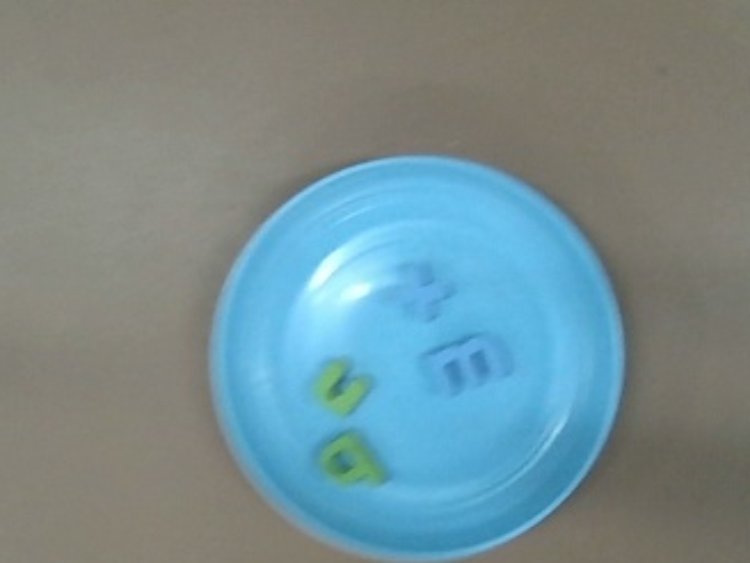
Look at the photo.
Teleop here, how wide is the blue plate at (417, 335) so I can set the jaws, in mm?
200 mm or so.

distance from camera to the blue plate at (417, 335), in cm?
The depth is 45 cm.

